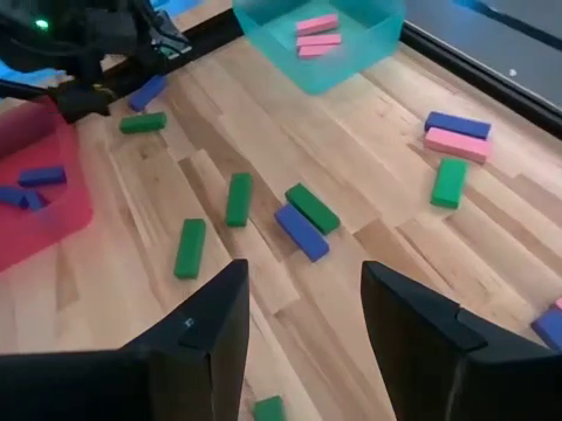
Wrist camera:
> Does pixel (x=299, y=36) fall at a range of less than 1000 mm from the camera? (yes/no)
yes
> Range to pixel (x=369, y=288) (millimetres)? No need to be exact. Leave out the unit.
99
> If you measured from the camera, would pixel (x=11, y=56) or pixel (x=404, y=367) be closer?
pixel (x=404, y=367)
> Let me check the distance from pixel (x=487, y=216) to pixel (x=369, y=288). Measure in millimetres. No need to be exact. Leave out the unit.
378
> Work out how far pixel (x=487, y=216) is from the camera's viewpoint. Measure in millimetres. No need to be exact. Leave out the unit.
417
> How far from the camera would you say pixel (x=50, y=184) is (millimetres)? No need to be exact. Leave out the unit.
579
